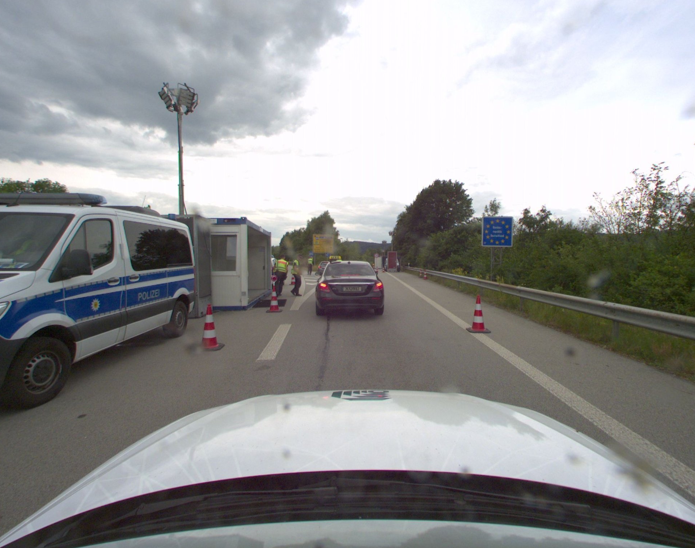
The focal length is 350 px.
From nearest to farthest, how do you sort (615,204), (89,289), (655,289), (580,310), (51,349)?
(51,349) < (89,289) < (580,310) < (655,289) < (615,204)

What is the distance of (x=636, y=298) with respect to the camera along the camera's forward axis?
8.86 metres

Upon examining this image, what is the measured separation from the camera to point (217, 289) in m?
10.7

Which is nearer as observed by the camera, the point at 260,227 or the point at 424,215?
the point at 260,227

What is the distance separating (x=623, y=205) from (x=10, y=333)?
1531 centimetres

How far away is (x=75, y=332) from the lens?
4348mm

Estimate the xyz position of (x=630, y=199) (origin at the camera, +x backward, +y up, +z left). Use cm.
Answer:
(-1294, 279, -1076)

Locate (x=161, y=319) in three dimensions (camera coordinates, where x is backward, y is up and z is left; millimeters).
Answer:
(-6389, -784, 3311)

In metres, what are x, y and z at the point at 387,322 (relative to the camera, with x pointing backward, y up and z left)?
(-8.45, -1.13, -0.98)

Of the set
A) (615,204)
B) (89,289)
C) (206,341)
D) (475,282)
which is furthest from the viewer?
(475,282)

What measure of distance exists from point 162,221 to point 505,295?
11.3m

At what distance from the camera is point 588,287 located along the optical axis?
1080cm

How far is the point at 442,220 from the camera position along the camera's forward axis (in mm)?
44858

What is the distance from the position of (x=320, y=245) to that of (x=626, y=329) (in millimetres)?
50584

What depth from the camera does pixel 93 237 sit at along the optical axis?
17.1 ft

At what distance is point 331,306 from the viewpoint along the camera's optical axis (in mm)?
8643

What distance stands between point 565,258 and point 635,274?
158 inches

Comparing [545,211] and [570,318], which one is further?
[545,211]

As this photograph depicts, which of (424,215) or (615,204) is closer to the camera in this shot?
(615,204)

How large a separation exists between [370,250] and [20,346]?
142 ft

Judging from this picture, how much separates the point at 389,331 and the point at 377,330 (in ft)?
0.89

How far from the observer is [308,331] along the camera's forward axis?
7.49 m

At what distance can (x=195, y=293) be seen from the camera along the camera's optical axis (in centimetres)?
786
